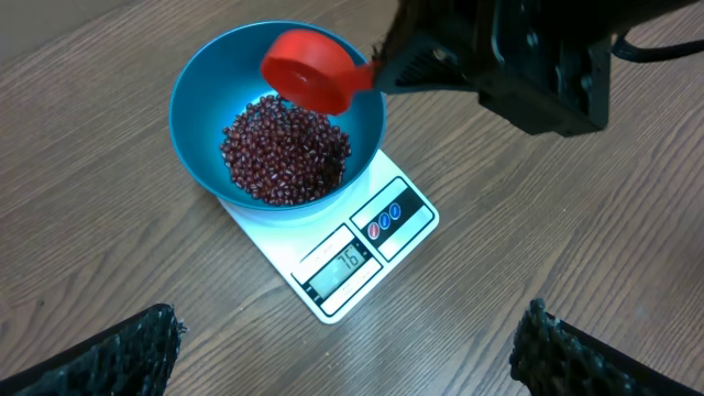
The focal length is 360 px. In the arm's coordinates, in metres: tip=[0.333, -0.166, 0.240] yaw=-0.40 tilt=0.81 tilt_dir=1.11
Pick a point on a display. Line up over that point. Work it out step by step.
Display: pixel (348, 260)
Going straight down, the gripper lands at: (333, 327)
Offset right in the image ≈ 0.012 m
Offset up in the image ≈ 0.058 m
Image right, in the arm's axes = (cos(yaw), sin(yaw)) = (cos(-0.40), sin(-0.40)) = (0.921, -0.389)
Image up, in the arm's axes = (-sin(yaw), cos(yaw)) = (0.389, 0.921)
Move = offset right × image right + offset up × image up = 0.012 × (0.921, -0.389) + 0.058 × (0.389, 0.921) = (0.034, 0.049) m
New position = tip + move = (0.333, -0.166) + (0.034, 0.049) = (0.367, -0.117) m
Length of the move = √(0.034² + 0.049²) = 0.060 m
Lined up already (within 0.02 m)? 0.060 ≥ 0.02, so no
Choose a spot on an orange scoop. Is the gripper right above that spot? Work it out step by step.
Orange scoop: pixel (311, 72)
Going straight down, the gripper lands at: (333, 327)
Offset right in the image ≈ -0.021 m
Offset up in the image ≈ 0.149 m
Image right, in the arm's axes = (cos(yaw), sin(yaw)) = (cos(-0.40), sin(-0.40)) = (0.921, -0.389)
Image up, in the arm's axes = (-sin(yaw), cos(yaw)) = (0.389, 0.921)
Move = offset right × image right + offset up × image up = -0.021 × (0.921, -0.389) + 0.149 × (0.389, 0.921) = (0.039, 0.145) m
New position = tip + move = (0.333, -0.166) + (0.039, 0.145) = (0.372, -0.021) m
Length of the move = √(0.039² + 0.145²) = 0.150 m
Lined up (within 0.02 m)? 0.150 ≥ 0.02, so no
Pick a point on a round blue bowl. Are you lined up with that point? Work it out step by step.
Round blue bowl: pixel (221, 83)
Going straight down, the gripper lands at: (333, 327)
Offset right in the image ≈ -0.107 m
Offset up in the image ≈ 0.204 m
Image right, in the arm's axes = (cos(yaw), sin(yaw)) = (cos(-0.40), sin(-0.40)) = (0.921, -0.389)
Image up, in the arm's axes = (-sin(yaw), cos(yaw)) = (0.389, 0.921)
Move = offset right × image right + offset up × image up = -0.107 × (0.921, -0.389) + 0.204 × (0.389, 0.921) = (-0.019, 0.230) m
New position = tip + move = (0.333, -0.166) + (-0.019, 0.230) = (0.314, 0.064) m
Length of the move = √((-0.019)² + 0.230²) = 0.231 m
Lined up (within 0.02 m)? 0.231 ≥ 0.02, so no
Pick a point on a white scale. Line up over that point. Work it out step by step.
White scale: pixel (333, 243)
Going straight down, the gripper lands at: (333, 327)
Offset right in the image ≈ -0.002 m
Offset up in the image ≈ 0.073 m
Image right, in the arm's axes = (cos(yaw), sin(yaw)) = (cos(-0.40), sin(-0.40)) = (0.921, -0.389)
Image up, in the arm's axes = (-sin(yaw), cos(yaw)) = (0.389, 0.921)
Move = offset right × image right + offset up × image up = -0.002 × (0.921, -0.389) + 0.073 × (0.389, 0.921) = (0.027, 0.068) m
New position = tip + move = (0.333, -0.166) + (0.027, 0.068) = (0.360, -0.098) m
Length of the move = √(0.027² + 0.068²) = 0.073 m
Lined up already (within 0.02 m)? 0.073 ≥ 0.02, so no
